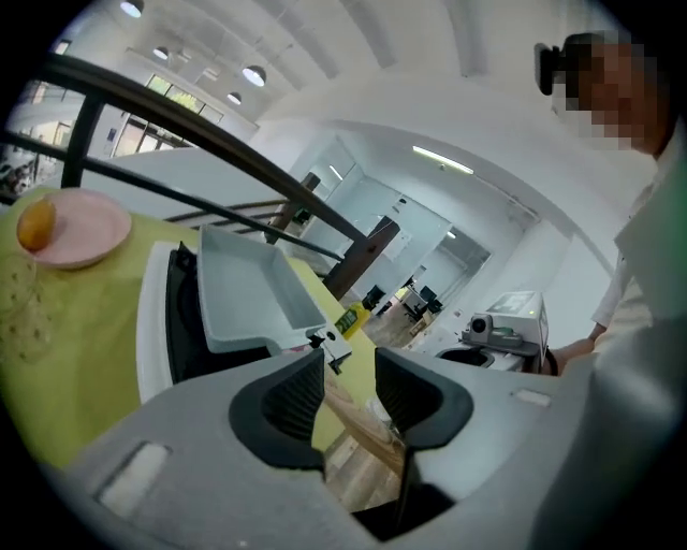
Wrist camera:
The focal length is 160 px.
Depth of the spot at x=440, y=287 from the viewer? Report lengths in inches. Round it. ~202 in.
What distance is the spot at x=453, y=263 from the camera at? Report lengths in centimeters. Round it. ~495 cm.
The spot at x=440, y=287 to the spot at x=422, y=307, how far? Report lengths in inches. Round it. ~40 in.
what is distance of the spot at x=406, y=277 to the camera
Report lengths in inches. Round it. ~120 in.
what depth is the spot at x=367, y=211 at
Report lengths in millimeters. ~3629 mm.
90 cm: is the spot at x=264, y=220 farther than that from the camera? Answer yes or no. Yes.
